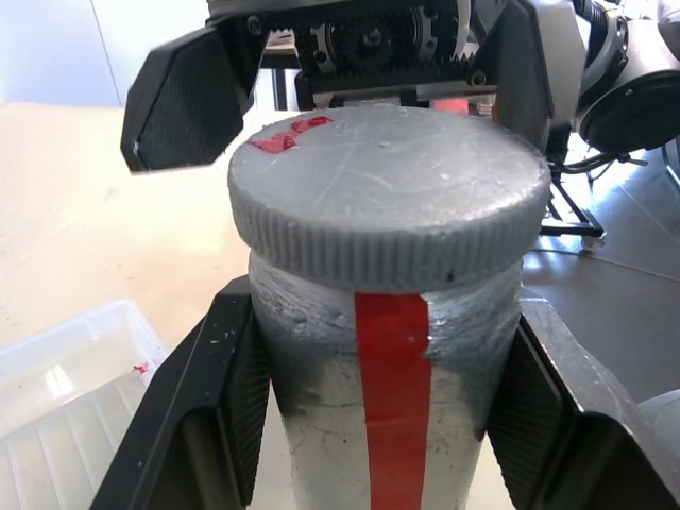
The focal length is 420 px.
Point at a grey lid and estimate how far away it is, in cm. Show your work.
Position in the image: (390, 199)
Opposite edges: (231, 198), (546, 198)
Apparent size = 546 - 231 = 315 px
Real size ≈ 4.5 cm
Distance from the camera = focal length × real size / apparent size = 420 × 4.5 / 315 = 6.0 cm
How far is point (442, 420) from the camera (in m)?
0.068
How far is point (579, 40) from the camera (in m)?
0.079
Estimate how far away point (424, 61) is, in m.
0.130
